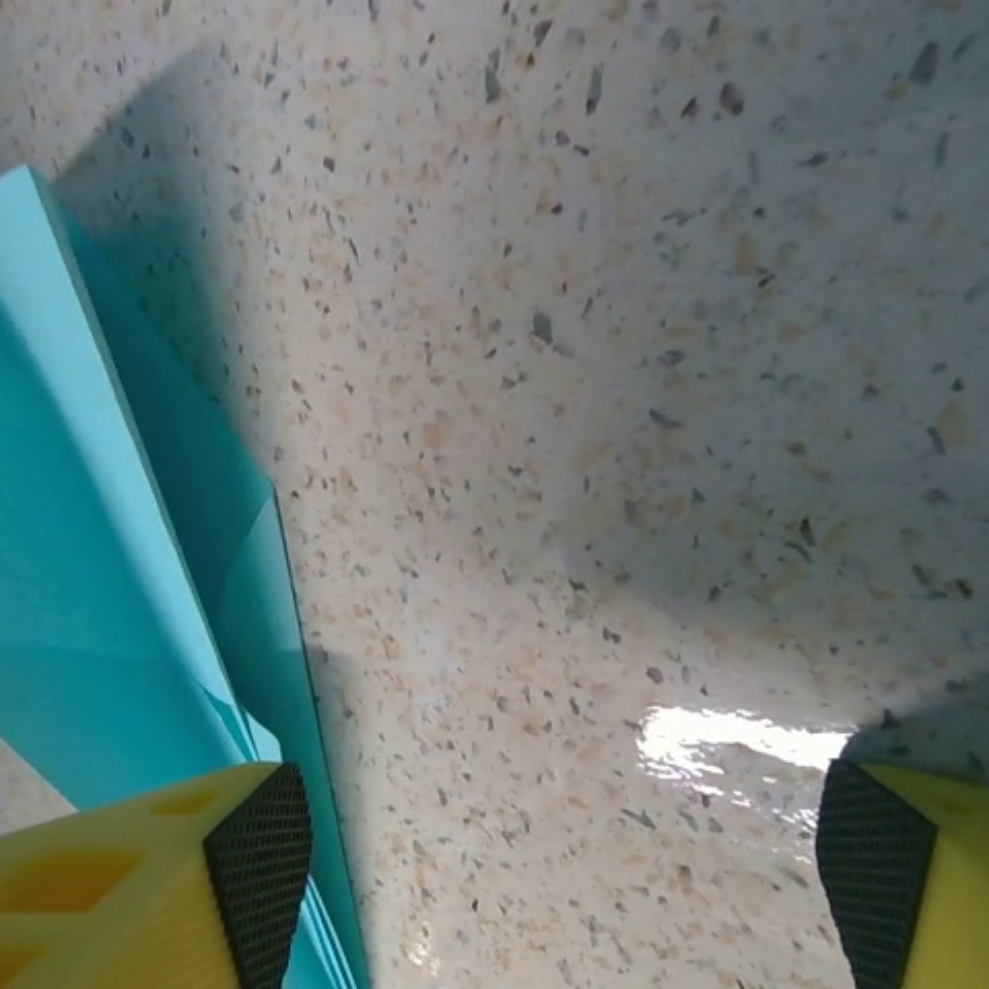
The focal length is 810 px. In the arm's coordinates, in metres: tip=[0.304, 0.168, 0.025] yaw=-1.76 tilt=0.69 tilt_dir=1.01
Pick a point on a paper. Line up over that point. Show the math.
Paper: at (93, 588)
Where the gripper would land: (656, 735)
Gap right in the picture ≈ -0.115 m
Gap up in the picture ≈ 0.004 m
Picture right, in the arm's axes = (cos(yaw), sin(yaw)) = (cos(-1.76), sin(-1.76)) = (-0.188, -0.982)
Picture up, in the arm's axes = (-sin(yaw), cos(yaw)) = (0.982, -0.188)
Move = gap right × picture right + gap up × picture up = -0.115 × (-0.188, -0.982) + 0.004 × (0.982, -0.188) = (0.026, 0.112) m
New position = tip + move = (0.304, 0.168) + (0.026, 0.112) = (0.330, 0.280) m
Length of the move = √(0.026² + 0.112²) = 0.115 m
Lined up before the move (within 0.02 m)? 0.115 ≥ 0.02, so no
